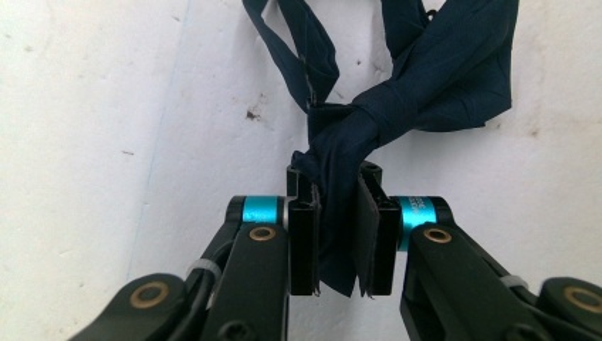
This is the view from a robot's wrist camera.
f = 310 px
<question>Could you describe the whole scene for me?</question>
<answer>A black mechanical gripper reaches in from the bottom of the view, with its two jaws on either side of a hanging end of dark navy cloth. The cloth is bunched into a knot with loops and folds spreading upward. Behind it is a plain white surface with some small stains and specks.</answer>
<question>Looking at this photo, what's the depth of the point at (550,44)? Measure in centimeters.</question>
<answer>12.9</answer>
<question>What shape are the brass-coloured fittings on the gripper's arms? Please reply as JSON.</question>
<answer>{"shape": "round ring"}</answer>
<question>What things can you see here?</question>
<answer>A knotted piece of dark navy fabric, a black two-jawed gripper with bright blue parts, and a white surface with a few marks.</answer>
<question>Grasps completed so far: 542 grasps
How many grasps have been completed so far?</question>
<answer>542 grasps</answer>
